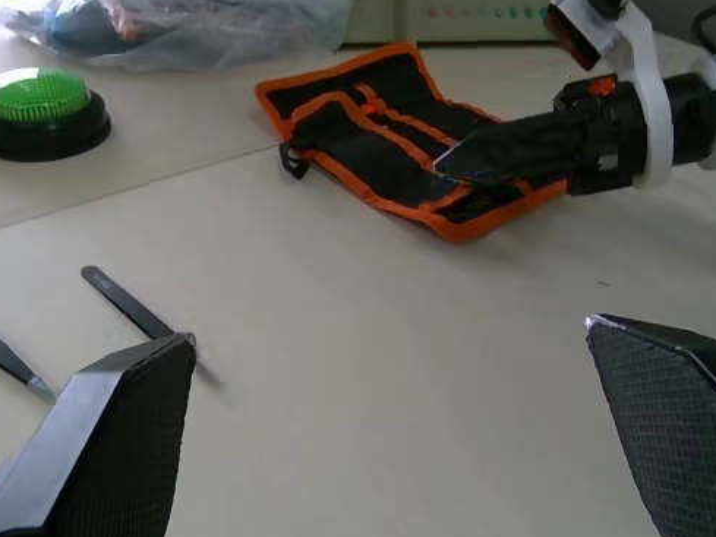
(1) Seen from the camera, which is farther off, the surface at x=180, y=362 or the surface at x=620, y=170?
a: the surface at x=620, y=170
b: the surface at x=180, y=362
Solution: a
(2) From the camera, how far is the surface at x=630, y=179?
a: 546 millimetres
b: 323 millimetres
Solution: b
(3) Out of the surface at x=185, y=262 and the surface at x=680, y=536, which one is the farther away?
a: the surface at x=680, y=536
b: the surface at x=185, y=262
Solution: b
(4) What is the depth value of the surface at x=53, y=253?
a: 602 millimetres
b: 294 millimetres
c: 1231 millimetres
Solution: b
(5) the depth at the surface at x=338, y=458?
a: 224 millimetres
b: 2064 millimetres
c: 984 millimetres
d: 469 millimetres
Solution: a
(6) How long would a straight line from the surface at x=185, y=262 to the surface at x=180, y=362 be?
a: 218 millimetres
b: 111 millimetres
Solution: a
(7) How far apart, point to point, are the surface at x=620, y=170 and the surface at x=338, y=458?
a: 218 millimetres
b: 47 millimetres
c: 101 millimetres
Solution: a
